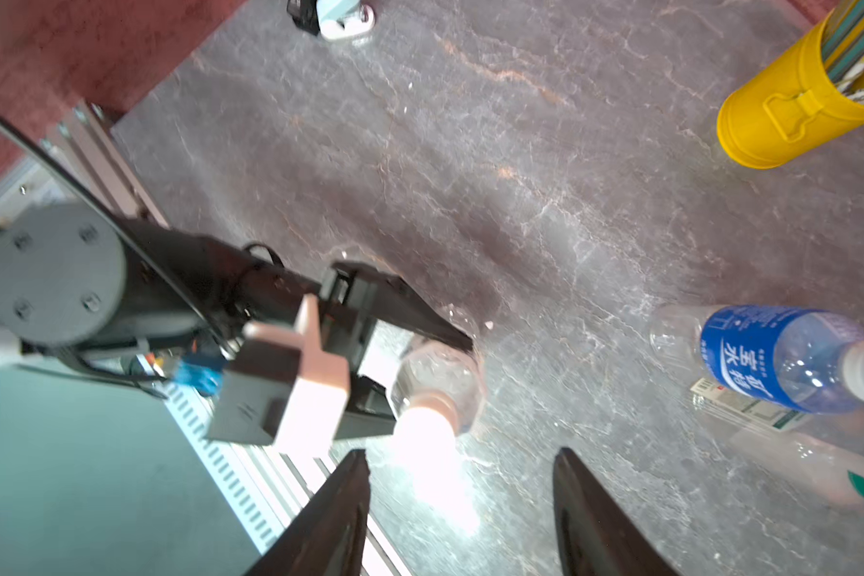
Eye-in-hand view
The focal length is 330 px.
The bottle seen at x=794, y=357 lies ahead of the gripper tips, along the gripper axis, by 10 centimetres.
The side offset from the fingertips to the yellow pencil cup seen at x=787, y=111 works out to 29 centimetres right.
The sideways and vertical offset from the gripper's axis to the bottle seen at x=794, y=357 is 20 centimetres right and 4 centimetres down.
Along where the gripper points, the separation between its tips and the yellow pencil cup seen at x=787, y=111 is 26 centimetres.
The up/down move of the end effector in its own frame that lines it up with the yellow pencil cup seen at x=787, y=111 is 9 centimetres up.
